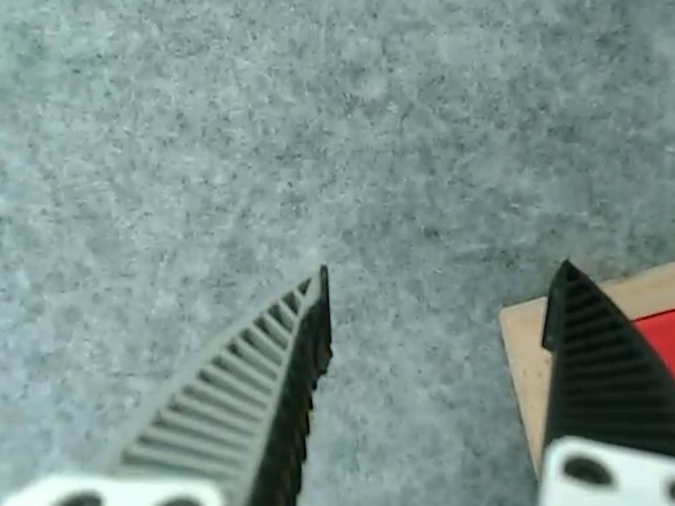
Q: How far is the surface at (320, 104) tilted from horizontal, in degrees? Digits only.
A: 0
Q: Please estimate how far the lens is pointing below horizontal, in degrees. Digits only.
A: 81
